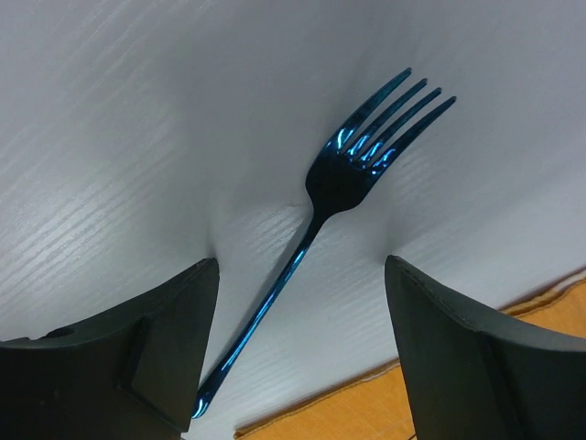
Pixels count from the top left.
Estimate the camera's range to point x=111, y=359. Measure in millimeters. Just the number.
67
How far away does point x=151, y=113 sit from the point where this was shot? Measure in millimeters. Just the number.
117
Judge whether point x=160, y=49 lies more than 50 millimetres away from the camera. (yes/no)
yes
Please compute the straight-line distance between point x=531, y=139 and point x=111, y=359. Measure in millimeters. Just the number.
142
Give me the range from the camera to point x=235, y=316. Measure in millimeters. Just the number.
168
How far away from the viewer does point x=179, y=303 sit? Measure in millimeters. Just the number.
103
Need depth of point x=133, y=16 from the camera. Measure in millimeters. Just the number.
102
